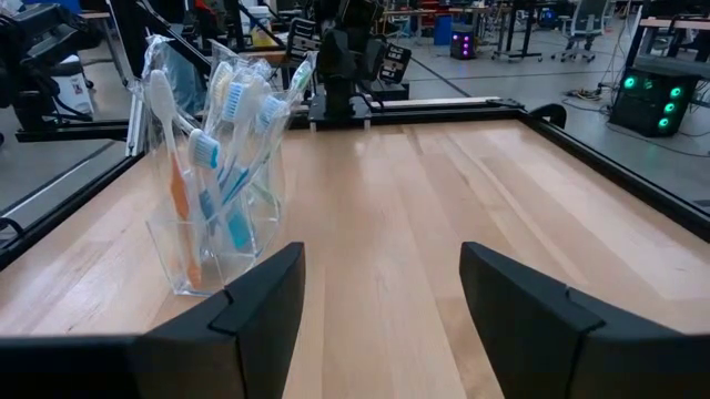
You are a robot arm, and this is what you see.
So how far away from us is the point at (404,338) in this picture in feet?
Its depth is about 0.9 feet.
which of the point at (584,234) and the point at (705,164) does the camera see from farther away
The point at (705,164) is the farther one.
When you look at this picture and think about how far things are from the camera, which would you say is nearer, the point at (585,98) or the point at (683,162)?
Pretty sure it's the point at (683,162).
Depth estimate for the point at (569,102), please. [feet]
12.5 feet.
